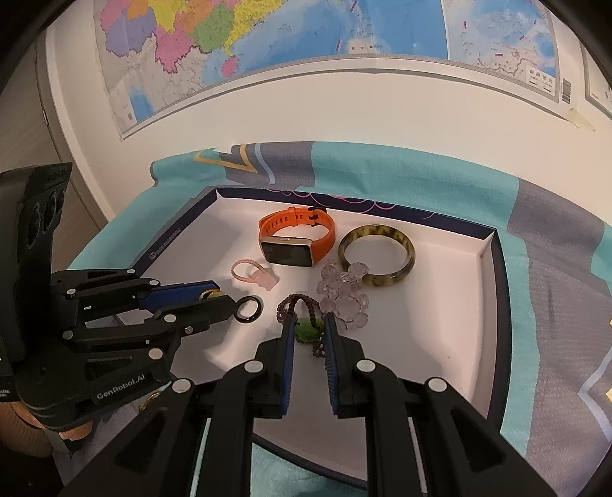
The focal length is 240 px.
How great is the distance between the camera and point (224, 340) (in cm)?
15.4

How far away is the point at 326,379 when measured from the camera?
0.13 meters

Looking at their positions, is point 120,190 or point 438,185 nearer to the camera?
point 438,185

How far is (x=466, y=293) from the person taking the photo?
145 mm

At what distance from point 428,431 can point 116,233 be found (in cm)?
47.6

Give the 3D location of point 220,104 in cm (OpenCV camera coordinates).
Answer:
(-13.5, -25.0, 28.5)

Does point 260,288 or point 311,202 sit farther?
point 311,202

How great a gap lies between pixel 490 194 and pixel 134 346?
324mm

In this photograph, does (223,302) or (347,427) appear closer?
(347,427)

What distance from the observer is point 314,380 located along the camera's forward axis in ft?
0.42

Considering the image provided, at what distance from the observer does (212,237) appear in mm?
238

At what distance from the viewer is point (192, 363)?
0.14m

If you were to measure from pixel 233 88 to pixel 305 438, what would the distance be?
39.7 centimetres

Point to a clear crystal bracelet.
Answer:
(344, 292)

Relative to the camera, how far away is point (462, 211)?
0.22 m

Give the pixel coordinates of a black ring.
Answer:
(249, 306)

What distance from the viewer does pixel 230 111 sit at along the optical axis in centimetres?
28.9

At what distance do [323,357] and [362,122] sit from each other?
24.8 cm

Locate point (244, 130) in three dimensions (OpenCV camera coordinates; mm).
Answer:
(-96, -205, 307)
